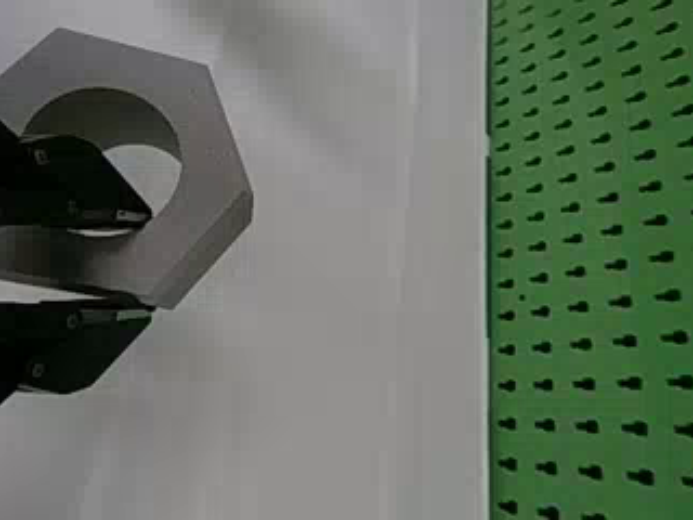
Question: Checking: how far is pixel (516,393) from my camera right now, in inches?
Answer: about 25.5 inches

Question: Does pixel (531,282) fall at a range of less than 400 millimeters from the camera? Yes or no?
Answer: no

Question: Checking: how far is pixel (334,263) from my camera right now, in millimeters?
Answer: about 488 millimeters

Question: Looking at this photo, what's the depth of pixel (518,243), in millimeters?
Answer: about 737 millimeters

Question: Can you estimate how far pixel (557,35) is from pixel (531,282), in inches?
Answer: about 18.3 inches

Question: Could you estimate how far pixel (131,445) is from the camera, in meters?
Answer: about 0.327 meters

